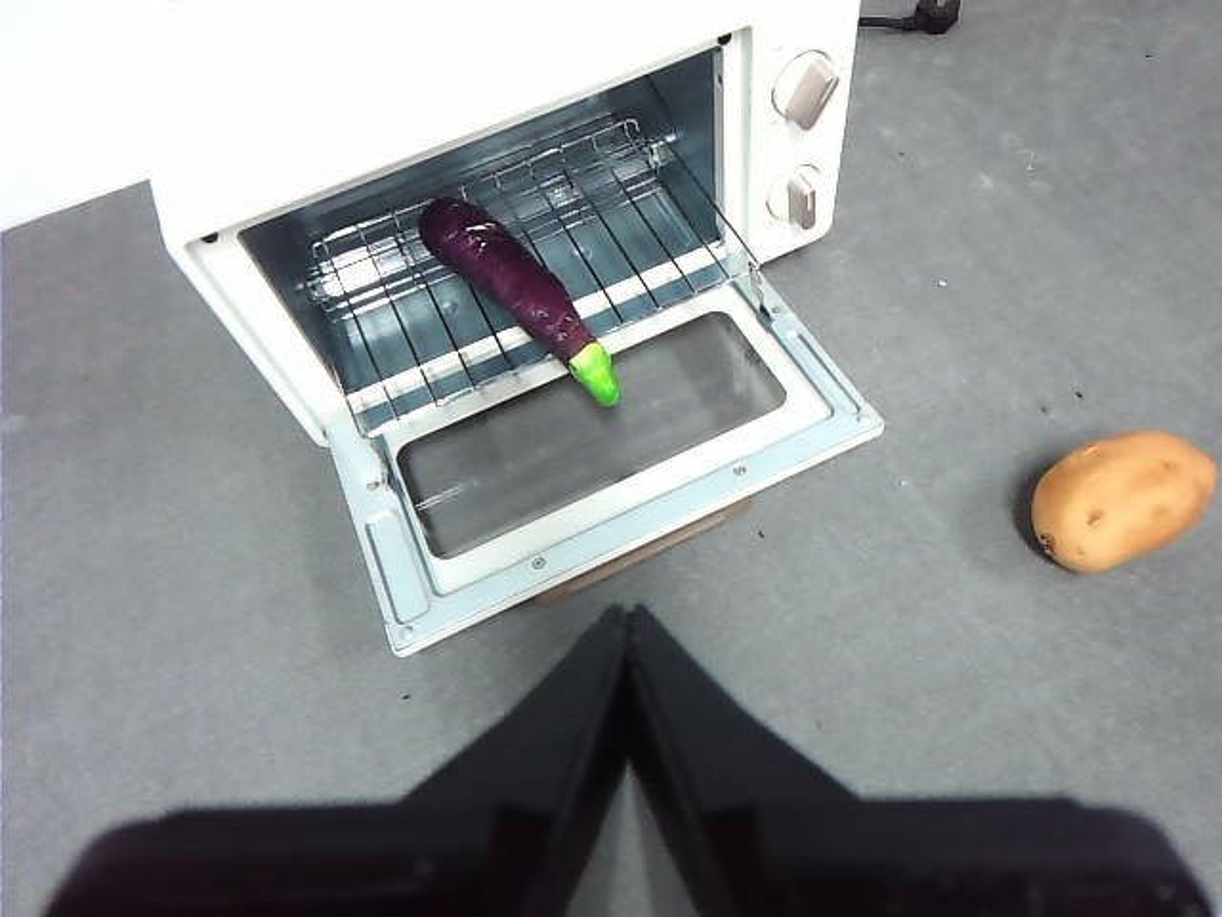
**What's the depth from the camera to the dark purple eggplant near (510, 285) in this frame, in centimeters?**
Its depth is about 47.2 cm.

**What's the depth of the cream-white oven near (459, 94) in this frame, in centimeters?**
Its depth is about 41.8 cm.

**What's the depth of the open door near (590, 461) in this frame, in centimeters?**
Its depth is about 54.7 cm.

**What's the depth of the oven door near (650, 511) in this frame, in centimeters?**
Its depth is about 46.9 cm.

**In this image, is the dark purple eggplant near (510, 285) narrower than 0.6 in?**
No.

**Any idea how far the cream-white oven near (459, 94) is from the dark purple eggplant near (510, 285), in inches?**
Around 3.9 in.

